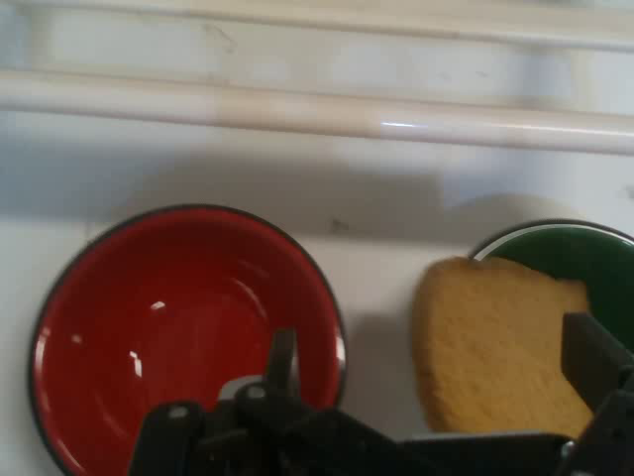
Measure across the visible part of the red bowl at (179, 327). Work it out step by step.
Actual size ≈ 15.6 cm
Edges: (29, 381), (324, 278)
Size in pixels = √((324 − 29)² + (381 − 278)²) = 312 px
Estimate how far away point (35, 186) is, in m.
0.382
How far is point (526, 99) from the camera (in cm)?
42.4
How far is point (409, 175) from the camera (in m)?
0.400
